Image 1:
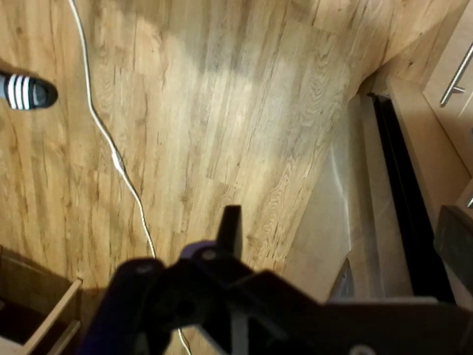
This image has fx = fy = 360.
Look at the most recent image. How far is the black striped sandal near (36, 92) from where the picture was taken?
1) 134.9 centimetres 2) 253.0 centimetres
1) 134.9 centimetres
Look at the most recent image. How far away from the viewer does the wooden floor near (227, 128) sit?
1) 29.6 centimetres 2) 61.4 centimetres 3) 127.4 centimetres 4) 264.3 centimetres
3) 127.4 centimetres
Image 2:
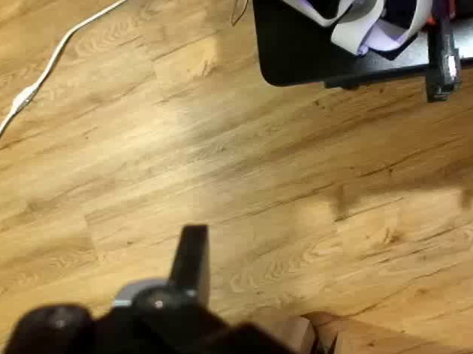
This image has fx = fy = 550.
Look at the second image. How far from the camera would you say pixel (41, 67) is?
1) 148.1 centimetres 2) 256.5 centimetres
1) 148.1 centimetres
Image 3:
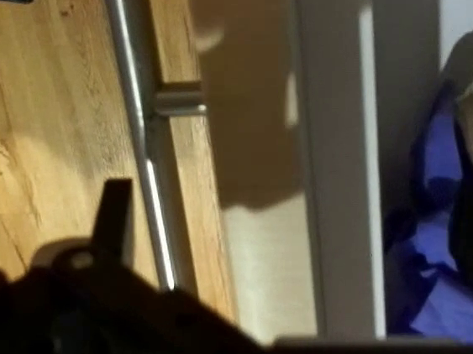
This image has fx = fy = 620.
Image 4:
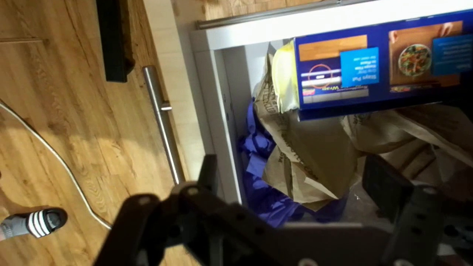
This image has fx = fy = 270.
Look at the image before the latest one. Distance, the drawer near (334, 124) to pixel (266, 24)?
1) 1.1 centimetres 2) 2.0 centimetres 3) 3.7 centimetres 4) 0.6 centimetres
3) 3.7 centimetres
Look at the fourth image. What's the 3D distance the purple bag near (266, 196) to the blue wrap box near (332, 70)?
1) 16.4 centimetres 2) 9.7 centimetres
1) 16.4 centimetres
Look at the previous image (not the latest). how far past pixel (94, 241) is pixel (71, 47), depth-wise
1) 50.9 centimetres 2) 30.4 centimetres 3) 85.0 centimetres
3) 85.0 centimetres
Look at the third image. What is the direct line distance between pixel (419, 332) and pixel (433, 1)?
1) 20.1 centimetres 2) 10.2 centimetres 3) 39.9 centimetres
2) 10.2 centimetres
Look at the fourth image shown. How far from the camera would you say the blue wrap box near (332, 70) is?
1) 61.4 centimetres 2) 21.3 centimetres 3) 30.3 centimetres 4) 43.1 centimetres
2) 21.3 centimetres
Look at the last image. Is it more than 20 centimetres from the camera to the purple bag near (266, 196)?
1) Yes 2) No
1) Yes
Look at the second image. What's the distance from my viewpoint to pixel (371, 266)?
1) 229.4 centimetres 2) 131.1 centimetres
2) 131.1 centimetres
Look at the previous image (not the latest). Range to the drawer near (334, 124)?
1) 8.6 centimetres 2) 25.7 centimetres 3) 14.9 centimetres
3) 14.9 centimetres
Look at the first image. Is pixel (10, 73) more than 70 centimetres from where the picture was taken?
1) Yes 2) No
1) Yes
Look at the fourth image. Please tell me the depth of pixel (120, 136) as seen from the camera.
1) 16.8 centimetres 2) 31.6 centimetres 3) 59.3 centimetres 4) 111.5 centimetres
4) 111.5 centimetres
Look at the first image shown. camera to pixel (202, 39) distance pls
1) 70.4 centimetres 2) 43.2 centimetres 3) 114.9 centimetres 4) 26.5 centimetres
3) 114.9 centimetres
